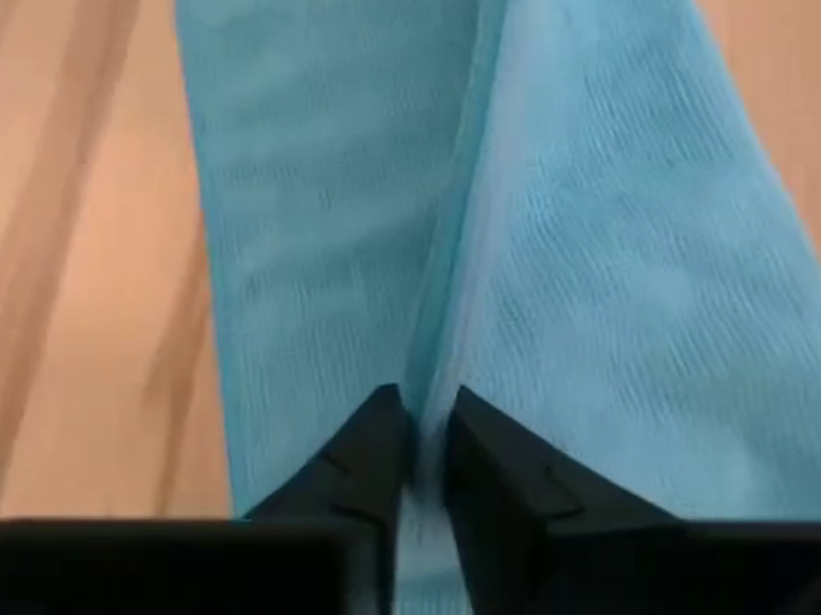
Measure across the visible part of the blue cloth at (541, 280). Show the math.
Actual span ≈ 15.5 cm
Edge pixels: (215, 318), (812, 250)
Span in pixels = √((812 − 215)² + (318 − 250)²) = 601 px
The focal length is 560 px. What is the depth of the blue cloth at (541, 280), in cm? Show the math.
Distance from the camera = focal length × actual span ÷ span in pixels = 560 × 15.5 ÷ 601 = 14.4 cm
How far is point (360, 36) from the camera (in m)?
0.170
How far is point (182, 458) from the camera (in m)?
0.148
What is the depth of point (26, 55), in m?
0.186
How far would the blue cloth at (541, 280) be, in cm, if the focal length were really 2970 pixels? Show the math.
Distance from the camera = focal length × actual span ÷ span in pixels = 2970 × 15.5 ÷ 601 = 76.6 cm
